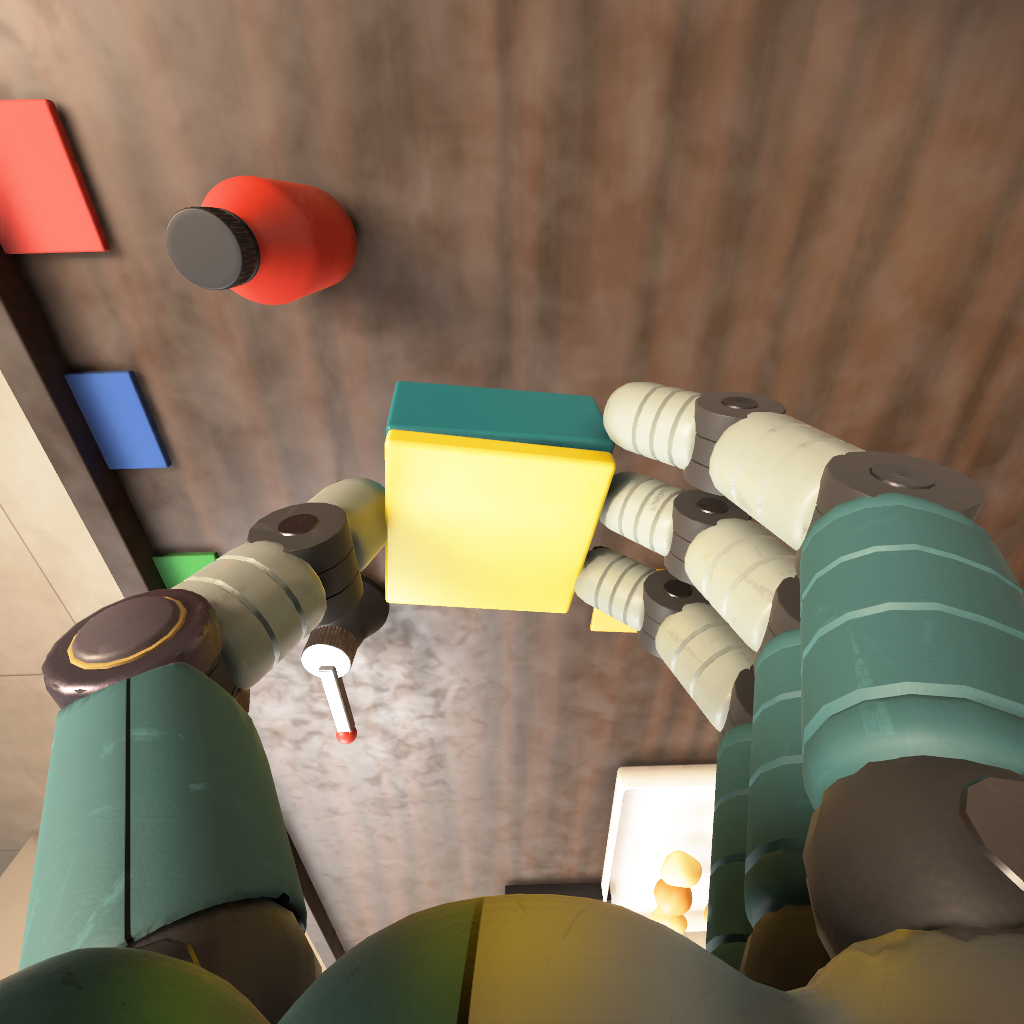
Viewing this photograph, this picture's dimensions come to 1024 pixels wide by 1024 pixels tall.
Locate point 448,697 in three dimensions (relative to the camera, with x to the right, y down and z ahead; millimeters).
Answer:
(-83, 242, 648)

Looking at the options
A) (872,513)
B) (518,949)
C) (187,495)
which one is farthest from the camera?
(187,495)

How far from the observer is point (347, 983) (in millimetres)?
37

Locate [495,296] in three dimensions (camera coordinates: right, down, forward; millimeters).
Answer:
(-13, -174, 403)

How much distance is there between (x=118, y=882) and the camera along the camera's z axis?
2.85 inches

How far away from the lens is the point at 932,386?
1.466ft

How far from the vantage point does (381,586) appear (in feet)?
1.81

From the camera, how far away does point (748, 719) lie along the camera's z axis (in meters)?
0.14

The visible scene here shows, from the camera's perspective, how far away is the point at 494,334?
41.8 centimetres

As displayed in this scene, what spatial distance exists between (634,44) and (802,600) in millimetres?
399

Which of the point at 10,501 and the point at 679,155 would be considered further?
the point at 10,501

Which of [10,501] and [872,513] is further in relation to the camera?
[10,501]

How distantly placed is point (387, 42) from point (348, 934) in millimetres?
1371

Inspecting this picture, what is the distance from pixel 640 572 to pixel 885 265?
1.256 feet

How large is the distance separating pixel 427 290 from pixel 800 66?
29.5cm

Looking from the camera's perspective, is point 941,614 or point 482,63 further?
point 482,63

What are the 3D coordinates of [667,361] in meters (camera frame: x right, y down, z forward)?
(0.135, -0.131, 0.431)

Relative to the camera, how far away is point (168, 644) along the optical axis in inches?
4.52

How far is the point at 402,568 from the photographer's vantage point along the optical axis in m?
0.20

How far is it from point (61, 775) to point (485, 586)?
14.2 cm

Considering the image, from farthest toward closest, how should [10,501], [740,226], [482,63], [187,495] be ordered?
[10,501]
[187,495]
[740,226]
[482,63]

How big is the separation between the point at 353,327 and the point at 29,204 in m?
0.23

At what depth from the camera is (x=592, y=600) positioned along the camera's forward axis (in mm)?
210
